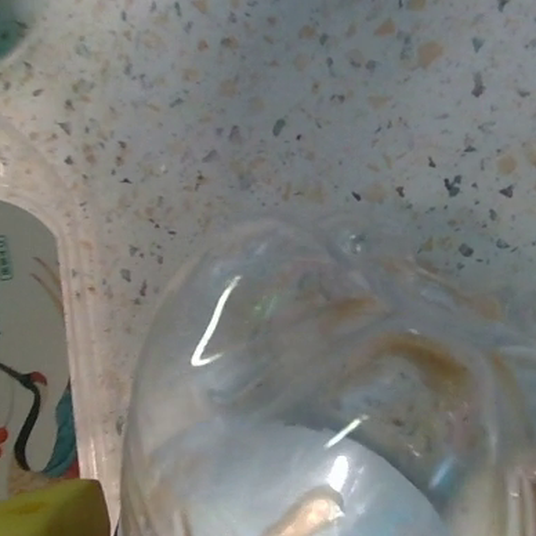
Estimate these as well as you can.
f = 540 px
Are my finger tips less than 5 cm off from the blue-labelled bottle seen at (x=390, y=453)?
Yep
